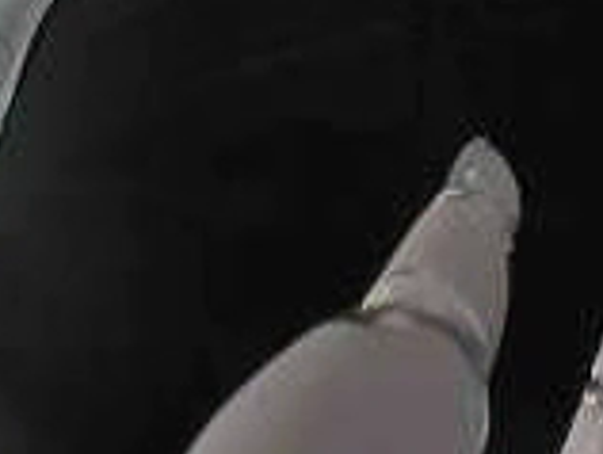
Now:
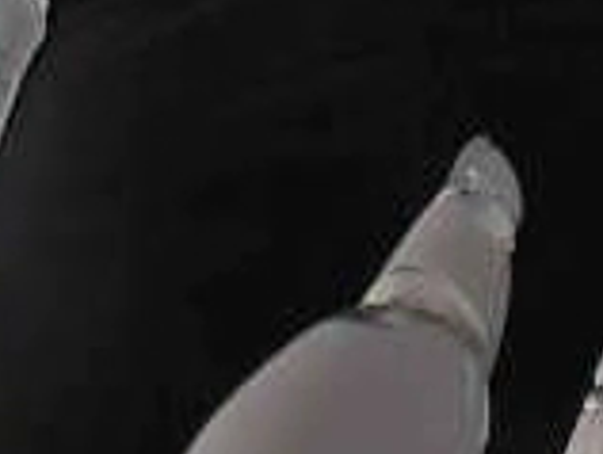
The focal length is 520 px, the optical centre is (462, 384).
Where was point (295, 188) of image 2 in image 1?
[304, 149]
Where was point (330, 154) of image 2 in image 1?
[339, 115]
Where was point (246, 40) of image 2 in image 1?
[254, 2]
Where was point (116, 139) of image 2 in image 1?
[124, 102]
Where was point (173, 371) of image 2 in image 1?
[183, 330]
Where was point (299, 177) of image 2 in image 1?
[308, 137]
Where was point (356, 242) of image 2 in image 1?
[365, 201]
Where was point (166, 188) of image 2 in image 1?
[175, 150]
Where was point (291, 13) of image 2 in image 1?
out of view
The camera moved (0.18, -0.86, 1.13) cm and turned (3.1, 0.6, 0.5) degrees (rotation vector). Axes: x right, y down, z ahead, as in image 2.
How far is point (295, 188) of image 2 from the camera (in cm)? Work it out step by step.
Match in image 1: (304, 149)
Lens distortion: too large to triangulate
Depth ≈ 79.2 cm
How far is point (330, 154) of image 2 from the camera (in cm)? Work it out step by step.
Match in image 1: (339, 115)
Lens distortion: too large to triangulate
Depth ≈ 79.9 cm
